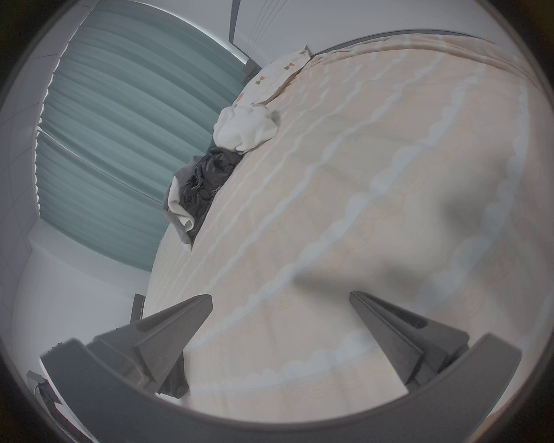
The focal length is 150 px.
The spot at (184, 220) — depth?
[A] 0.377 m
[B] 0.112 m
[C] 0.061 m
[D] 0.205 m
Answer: A
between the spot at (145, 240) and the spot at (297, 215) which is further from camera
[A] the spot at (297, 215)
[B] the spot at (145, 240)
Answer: B
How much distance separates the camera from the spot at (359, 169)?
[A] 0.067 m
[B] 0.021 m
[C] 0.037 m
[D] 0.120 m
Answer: D
